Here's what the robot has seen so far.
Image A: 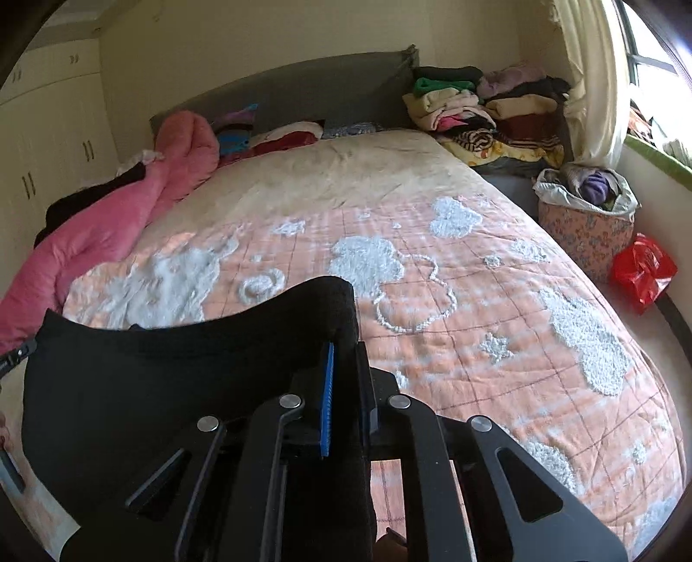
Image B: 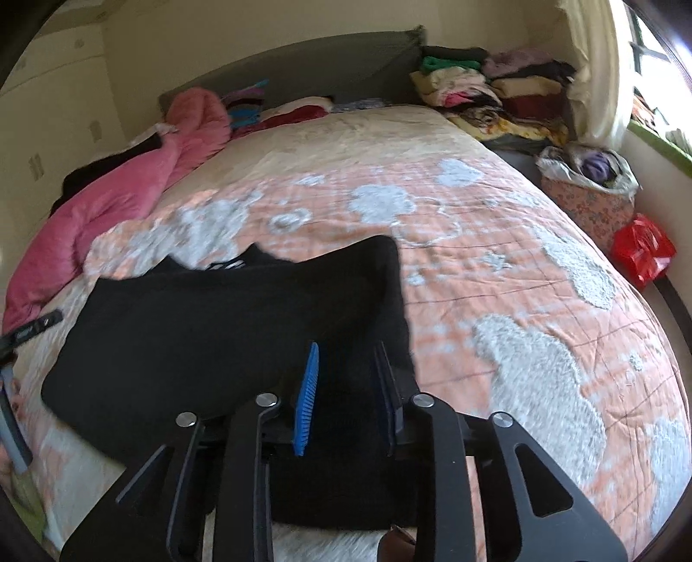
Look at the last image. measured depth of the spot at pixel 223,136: 1.19 m
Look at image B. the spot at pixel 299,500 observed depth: 0.10 m
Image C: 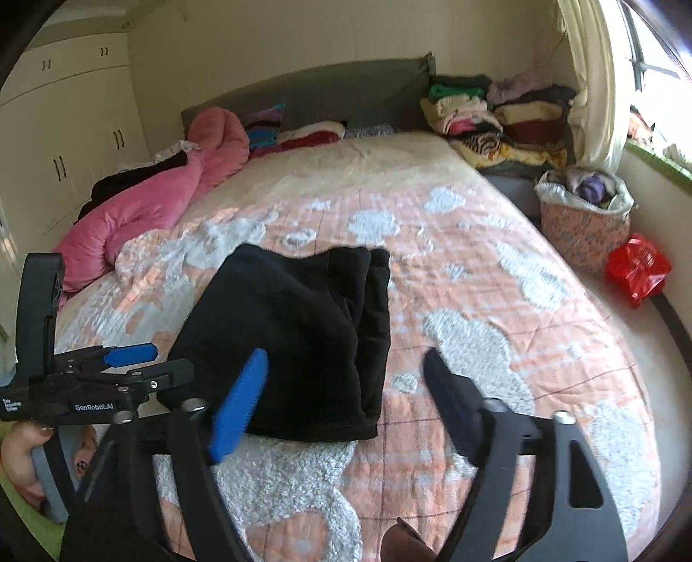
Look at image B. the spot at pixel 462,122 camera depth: 1.08 m
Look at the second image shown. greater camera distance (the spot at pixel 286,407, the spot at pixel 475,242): The spot at pixel 475,242
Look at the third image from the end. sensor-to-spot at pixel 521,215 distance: 0.40 m
